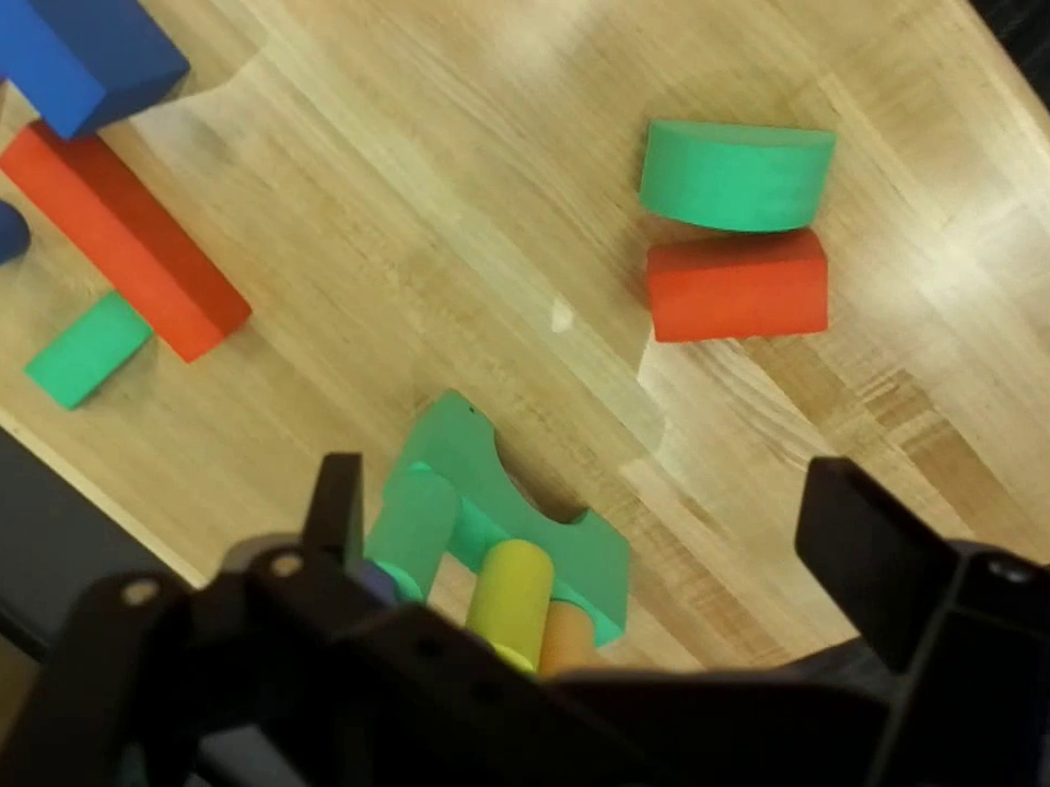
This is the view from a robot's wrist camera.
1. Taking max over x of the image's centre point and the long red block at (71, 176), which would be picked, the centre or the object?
the centre
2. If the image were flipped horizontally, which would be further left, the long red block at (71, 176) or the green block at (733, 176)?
the green block
